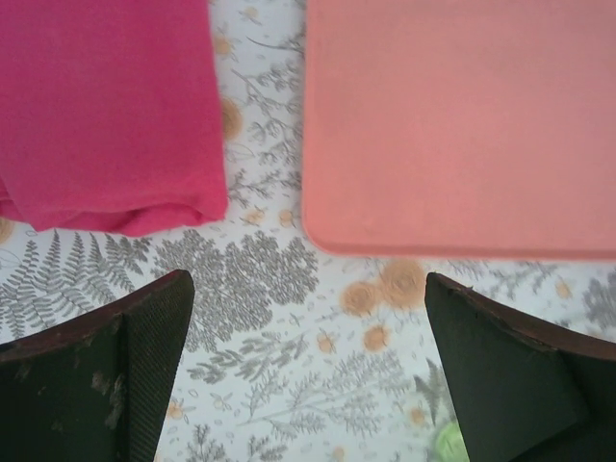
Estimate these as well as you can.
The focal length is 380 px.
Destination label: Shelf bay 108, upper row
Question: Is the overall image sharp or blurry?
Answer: Blurry

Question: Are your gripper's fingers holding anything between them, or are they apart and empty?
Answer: The fingers are apart and empty.

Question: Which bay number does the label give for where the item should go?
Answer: Bay 108

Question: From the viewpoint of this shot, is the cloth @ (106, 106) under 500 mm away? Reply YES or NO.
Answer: YES

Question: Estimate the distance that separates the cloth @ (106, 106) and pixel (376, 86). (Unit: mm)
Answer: 226 mm

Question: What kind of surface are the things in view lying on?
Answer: A white, floral-patterned covering

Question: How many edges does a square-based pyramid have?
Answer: Eight edges

